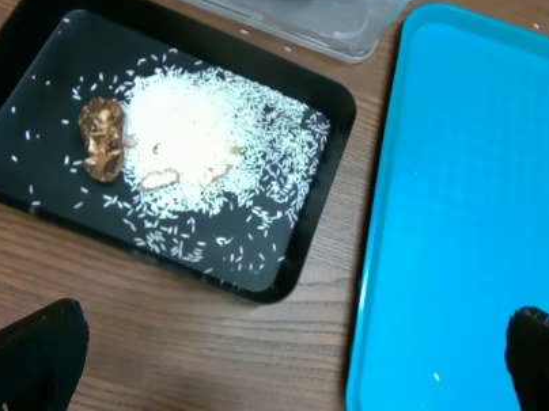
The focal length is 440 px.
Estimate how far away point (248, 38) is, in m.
0.403
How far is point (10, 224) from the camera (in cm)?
31.9
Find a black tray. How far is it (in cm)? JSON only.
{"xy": [82, 26], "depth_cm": 37.0}
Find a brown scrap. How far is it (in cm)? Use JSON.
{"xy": [102, 114], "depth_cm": 32.6}
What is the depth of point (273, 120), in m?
0.381
